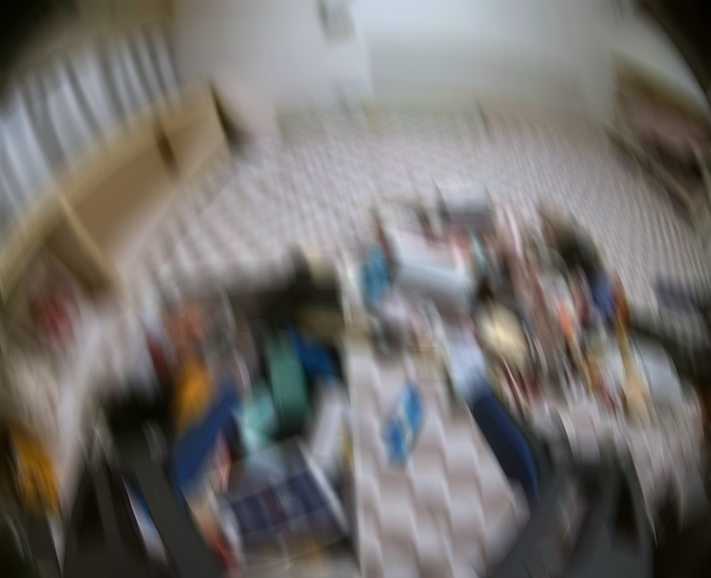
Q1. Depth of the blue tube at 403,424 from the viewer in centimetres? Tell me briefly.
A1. Somewhere near 29.2 cm.

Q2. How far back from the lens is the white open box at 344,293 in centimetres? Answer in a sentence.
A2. It's 29.1 cm away.

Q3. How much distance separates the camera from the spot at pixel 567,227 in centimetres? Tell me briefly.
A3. 43.3 cm.

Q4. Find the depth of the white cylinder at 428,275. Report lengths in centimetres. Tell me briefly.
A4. Estimated at 35.4 cm.

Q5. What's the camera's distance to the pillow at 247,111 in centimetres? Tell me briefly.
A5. Approximately 72.6 cm.

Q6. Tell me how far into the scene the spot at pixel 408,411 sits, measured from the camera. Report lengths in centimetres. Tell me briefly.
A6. Approximately 30.2 cm.

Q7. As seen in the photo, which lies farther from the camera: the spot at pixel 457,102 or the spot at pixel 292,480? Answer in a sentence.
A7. The farther one is the spot at pixel 457,102.

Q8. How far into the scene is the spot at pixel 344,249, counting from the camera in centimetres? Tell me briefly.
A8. Roughly 47.4 cm.

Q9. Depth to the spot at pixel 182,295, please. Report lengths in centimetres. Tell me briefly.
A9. 30.8 cm or so.

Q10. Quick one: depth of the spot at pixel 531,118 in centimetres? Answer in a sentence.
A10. Its depth is about 90.9 cm.

